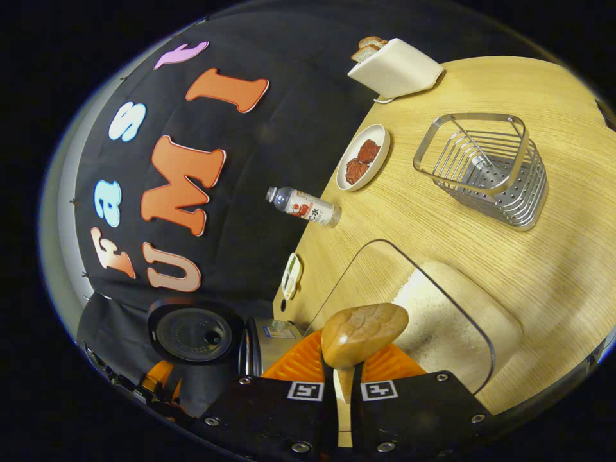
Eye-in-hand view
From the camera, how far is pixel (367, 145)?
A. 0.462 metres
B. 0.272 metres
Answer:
A. 0.462 metres
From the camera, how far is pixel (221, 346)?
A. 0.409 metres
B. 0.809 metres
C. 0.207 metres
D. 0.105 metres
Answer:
A. 0.409 metres
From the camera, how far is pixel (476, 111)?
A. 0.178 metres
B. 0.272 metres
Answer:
A. 0.178 metres
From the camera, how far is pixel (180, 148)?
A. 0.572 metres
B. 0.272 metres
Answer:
A. 0.572 metres
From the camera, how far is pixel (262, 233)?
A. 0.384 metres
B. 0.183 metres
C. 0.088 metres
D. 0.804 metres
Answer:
D. 0.804 metres
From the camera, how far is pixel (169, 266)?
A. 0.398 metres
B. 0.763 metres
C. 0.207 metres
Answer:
B. 0.763 metres
